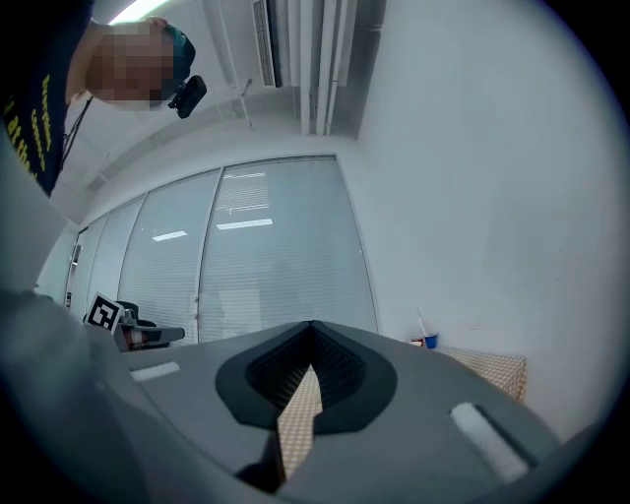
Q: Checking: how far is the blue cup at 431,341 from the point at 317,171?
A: 138.8 cm
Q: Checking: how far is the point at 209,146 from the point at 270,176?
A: 104.1 cm
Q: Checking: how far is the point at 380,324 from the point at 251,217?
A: 106.8 cm
